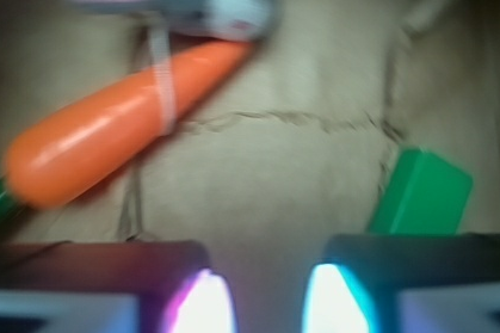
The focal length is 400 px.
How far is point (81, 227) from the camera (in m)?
0.157
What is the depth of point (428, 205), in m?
0.158
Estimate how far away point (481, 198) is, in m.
0.177
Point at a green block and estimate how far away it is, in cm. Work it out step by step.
Pixel: (424, 201)
Edges: (386, 186), (461, 218)
Apparent size = sqrt((461 - 386)**2 + (218 - 186)**2) = 82 px
Real size ~ 3.3 cm
Depth = focal length * real size / apparent size = 400 * 3.3 / 82 = 16.1 cm
